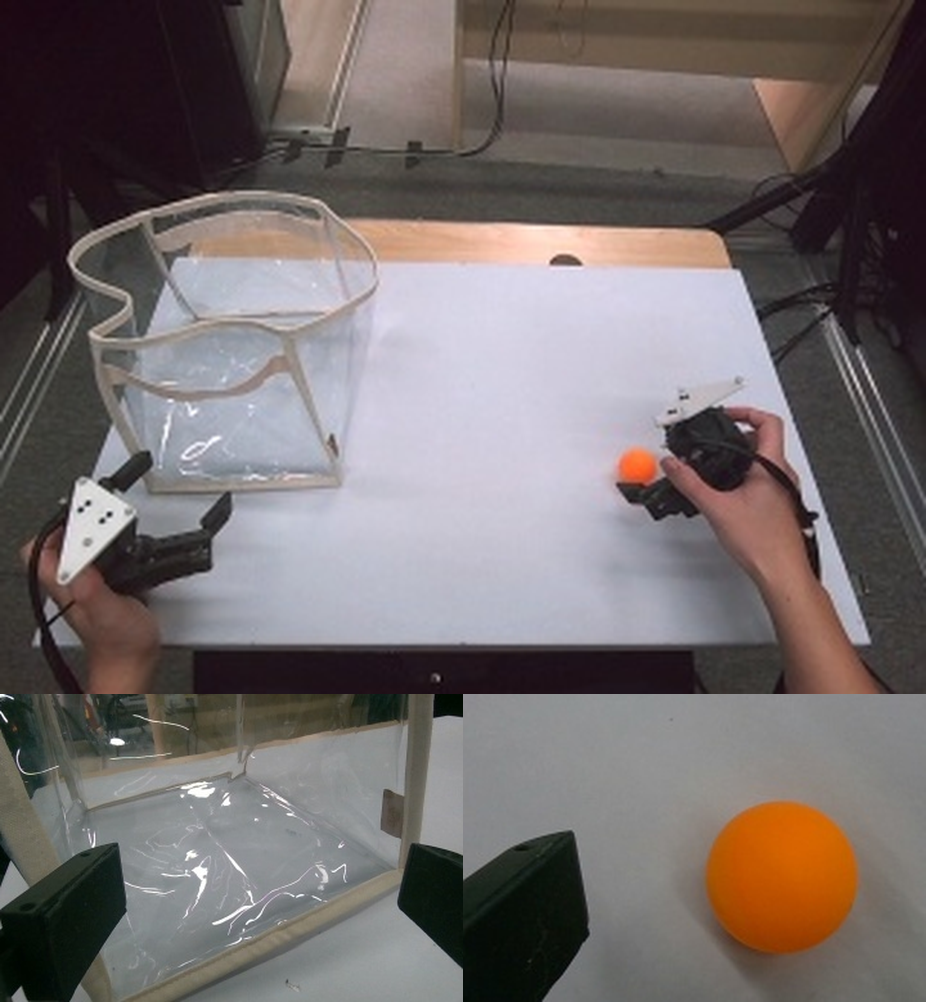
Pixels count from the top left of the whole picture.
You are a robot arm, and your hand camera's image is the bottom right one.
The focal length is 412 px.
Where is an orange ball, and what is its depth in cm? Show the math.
Location: (781, 876)
Endpoints: (713, 911), (848, 843)
Span in pixels = √((848 - 713)² + (911 - 843)²) = 151 px
Real span ≈ 3.9 cm
Distance = focal length × real span / span in pixels = 412 × 3.9 / 151 = 10.6 cm
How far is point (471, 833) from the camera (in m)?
0.134
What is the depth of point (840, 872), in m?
0.101
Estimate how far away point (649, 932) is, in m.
0.128
